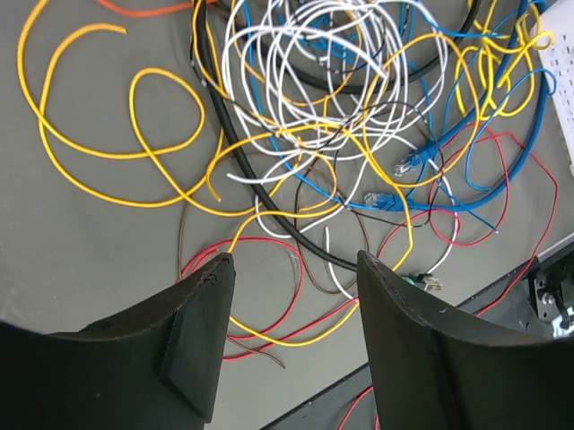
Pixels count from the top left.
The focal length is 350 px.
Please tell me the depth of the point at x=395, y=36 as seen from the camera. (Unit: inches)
Close to 10.6 inches.
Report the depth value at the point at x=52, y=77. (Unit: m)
0.188 meters or so.
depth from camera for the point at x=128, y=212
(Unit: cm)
Depth: 21.3 centimeters.
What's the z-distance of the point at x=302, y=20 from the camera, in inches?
It's about 9.1 inches away.
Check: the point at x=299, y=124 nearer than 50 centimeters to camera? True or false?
True.
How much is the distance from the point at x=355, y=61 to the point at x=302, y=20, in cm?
Roughly 4.8 centimeters in a straight line.
